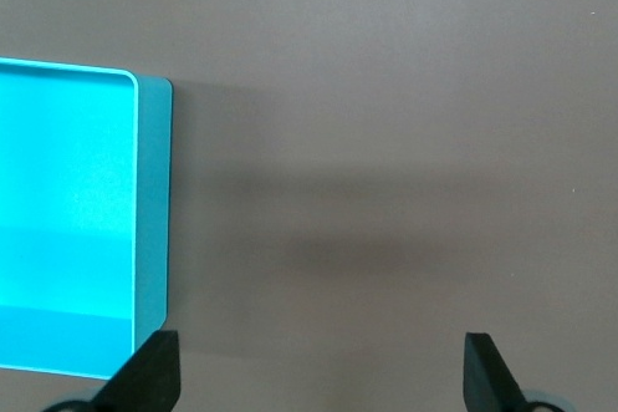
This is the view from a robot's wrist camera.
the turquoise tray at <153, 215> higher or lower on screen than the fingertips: Higher.
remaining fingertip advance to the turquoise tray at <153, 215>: 34.9 cm.
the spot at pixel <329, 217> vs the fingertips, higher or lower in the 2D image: Higher.
